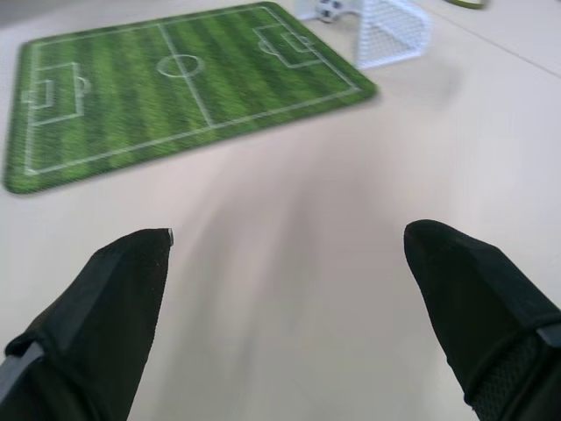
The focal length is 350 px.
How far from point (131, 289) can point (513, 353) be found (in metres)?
0.074

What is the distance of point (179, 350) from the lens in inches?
4.86

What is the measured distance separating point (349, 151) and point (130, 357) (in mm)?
158

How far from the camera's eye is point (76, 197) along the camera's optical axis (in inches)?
6.83

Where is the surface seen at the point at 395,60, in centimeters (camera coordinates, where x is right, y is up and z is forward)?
(9.2, 11.4, 26.4)

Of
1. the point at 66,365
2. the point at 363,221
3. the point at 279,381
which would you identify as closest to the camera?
the point at 66,365

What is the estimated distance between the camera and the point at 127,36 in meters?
0.295

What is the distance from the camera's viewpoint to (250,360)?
0.397ft

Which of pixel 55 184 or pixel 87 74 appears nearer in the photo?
pixel 55 184

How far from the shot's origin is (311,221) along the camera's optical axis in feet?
0.533

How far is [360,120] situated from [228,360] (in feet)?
0.525

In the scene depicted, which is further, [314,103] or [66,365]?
[314,103]

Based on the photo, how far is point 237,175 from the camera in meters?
0.184

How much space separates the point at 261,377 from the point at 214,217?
0.075 metres

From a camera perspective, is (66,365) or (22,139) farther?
(22,139)

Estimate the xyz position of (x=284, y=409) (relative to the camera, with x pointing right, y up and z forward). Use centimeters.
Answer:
(0.3, -6.3, 10.9)

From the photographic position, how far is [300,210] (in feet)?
0.548

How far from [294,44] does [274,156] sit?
0.142m

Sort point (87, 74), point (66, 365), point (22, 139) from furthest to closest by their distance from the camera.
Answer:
point (87, 74)
point (22, 139)
point (66, 365)

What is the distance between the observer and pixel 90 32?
0.298m

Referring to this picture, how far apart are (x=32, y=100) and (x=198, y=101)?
0.359ft

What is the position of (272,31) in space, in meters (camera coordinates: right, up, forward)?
(-0.003, 0.158, 0.305)

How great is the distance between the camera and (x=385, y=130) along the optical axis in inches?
8.22
